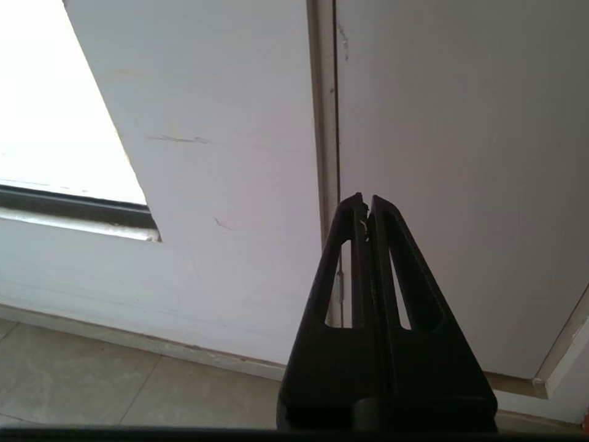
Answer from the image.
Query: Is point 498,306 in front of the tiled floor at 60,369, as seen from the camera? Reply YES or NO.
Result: YES
